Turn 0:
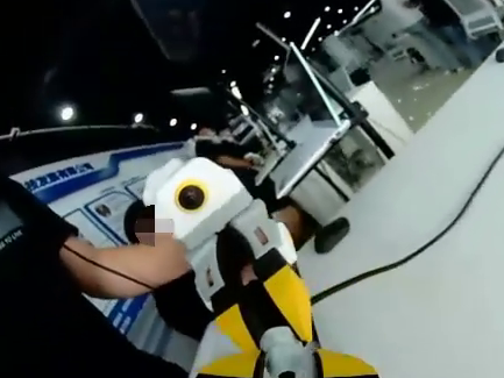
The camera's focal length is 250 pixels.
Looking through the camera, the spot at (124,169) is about 2.3 meters away.
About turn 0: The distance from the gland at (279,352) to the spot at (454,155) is 0.5 meters.
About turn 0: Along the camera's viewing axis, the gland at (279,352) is 0.1 meters out.
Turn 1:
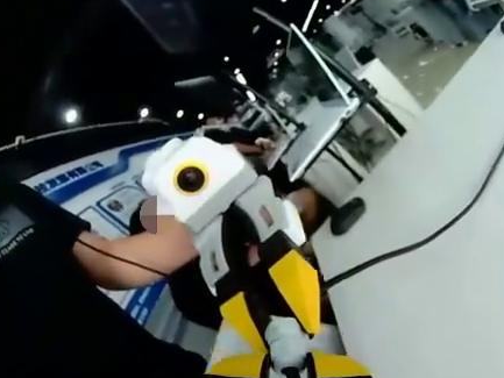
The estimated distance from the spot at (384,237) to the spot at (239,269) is 0.3 meters.
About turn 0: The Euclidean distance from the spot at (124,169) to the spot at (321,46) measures 4.5 meters.
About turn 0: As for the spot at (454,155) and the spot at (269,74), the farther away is the spot at (269,74).
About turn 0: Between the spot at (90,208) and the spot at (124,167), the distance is 0.8 meters.
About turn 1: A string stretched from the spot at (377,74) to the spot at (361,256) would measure 1.7 meters.
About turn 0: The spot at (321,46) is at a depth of 4.5 meters.
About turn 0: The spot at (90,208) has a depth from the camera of 1.6 meters.
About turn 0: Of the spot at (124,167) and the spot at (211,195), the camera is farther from the spot at (124,167).
